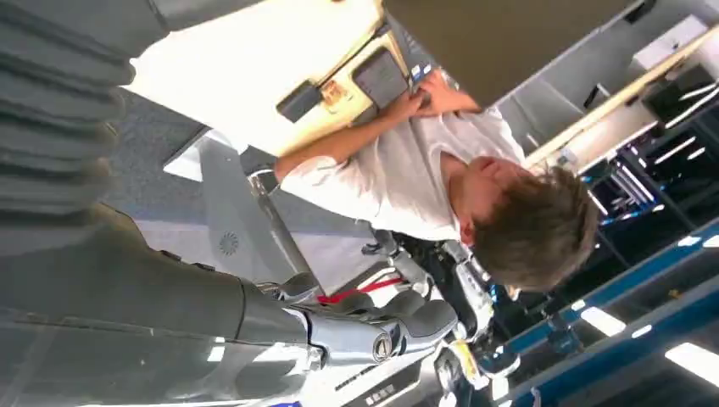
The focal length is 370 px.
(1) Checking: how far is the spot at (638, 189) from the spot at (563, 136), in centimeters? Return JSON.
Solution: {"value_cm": 387.0}
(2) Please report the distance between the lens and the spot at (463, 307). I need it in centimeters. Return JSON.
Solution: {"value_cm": 193.9}
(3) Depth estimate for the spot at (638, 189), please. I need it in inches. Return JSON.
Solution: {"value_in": 206.3}
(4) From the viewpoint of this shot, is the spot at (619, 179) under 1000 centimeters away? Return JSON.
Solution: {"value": true}
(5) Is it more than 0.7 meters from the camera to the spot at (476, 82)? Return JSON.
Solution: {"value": false}
